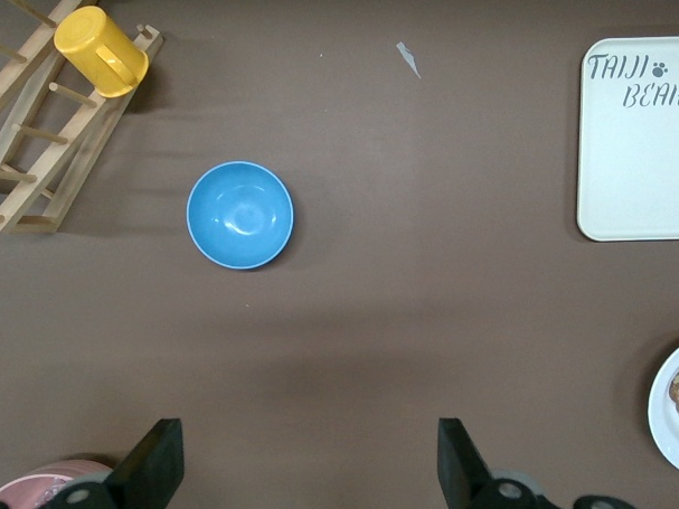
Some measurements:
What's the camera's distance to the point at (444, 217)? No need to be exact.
59 centimeters.

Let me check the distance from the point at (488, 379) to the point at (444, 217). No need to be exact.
24 centimeters.

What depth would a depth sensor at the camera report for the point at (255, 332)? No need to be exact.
61 centimeters.

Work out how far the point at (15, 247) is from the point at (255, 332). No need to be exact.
36 centimeters.

